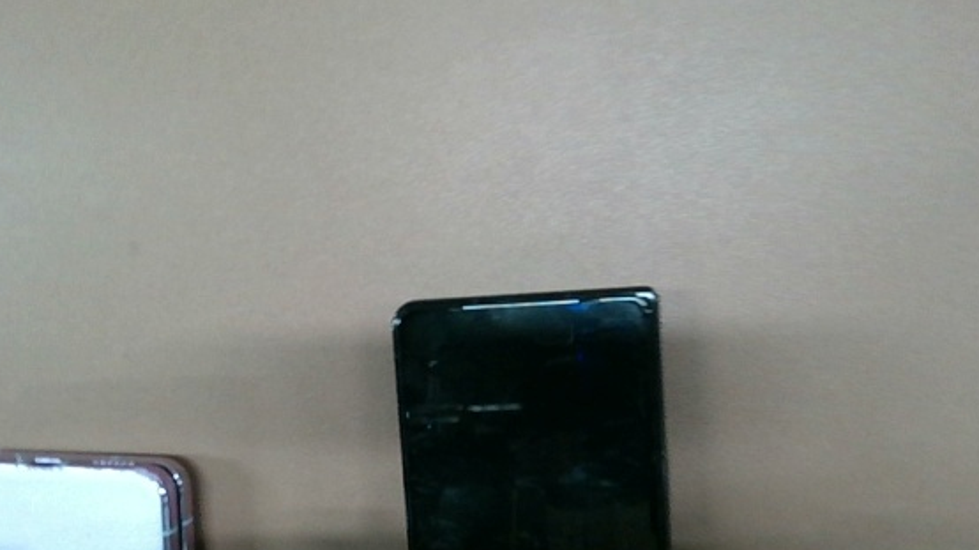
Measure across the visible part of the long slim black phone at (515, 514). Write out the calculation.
True span ~ 6.8 cm
Opposite edges: (406, 521), (667, 506)
Span in the image = sqrt((667 - 406)**2 + (521 - 506)**2) = 261 px
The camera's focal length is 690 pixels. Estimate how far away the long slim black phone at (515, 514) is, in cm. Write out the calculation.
Depth = focal length * true span / span in the image = 690 * 6.8 / 261 = 18.0 cm
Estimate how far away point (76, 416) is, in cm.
20.6
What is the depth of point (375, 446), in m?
0.197
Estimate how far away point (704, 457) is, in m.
0.188
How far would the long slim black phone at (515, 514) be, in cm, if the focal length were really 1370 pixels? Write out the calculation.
Depth = focal length * true span / span in the image = 1370 * 6.8 / 261 = 35.7 cm
